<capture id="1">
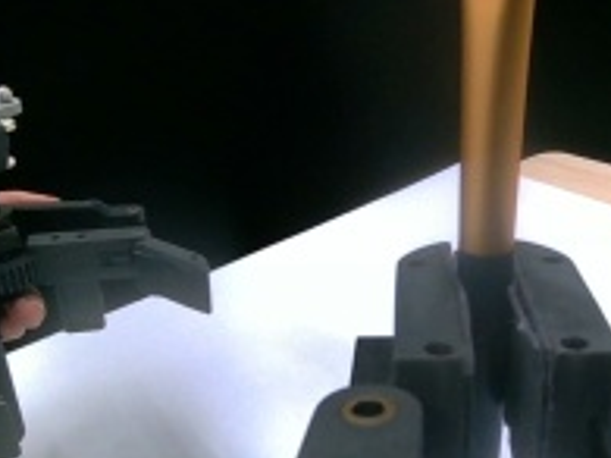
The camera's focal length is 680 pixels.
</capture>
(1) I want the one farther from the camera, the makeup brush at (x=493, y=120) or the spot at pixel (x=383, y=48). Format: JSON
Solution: {"estimate": "spot at pixel (x=383, y=48)"}
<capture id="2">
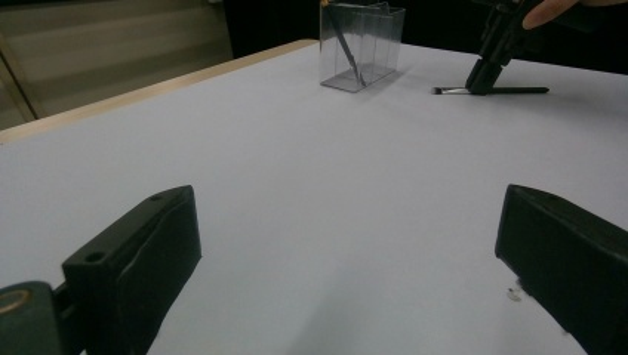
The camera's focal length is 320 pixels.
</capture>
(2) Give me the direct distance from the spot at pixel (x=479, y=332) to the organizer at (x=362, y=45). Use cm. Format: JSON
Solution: {"estimate_cm": 32.7}
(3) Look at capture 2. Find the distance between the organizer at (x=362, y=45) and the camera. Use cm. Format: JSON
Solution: {"estimate_cm": 38.3}
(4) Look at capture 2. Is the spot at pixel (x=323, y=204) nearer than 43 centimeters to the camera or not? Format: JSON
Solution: {"estimate": true}
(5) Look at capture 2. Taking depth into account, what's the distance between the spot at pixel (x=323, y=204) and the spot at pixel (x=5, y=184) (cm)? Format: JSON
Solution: {"estimate_cm": 24.8}
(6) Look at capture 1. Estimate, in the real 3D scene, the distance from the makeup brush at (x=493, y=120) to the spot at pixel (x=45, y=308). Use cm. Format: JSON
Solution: {"estimate_cm": 27.6}
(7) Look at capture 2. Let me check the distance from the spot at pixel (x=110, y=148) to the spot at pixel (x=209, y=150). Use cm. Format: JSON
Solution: {"estimate_cm": 9.3}
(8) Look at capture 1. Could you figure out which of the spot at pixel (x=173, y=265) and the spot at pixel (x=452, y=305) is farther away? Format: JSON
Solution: {"estimate": "spot at pixel (x=173, y=265)"}
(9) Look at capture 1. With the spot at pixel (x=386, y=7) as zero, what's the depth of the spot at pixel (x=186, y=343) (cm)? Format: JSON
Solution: {"estimate_cm": -92.5}
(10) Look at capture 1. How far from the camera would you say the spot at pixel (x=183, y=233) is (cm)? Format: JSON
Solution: {"estimate_cm": 129.8}
